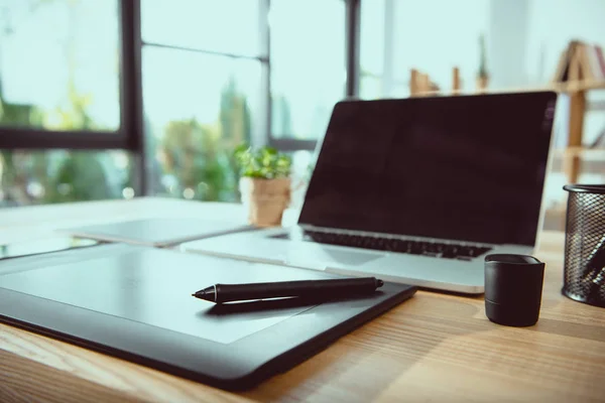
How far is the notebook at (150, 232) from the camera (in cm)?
100.6
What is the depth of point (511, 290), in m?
0.53
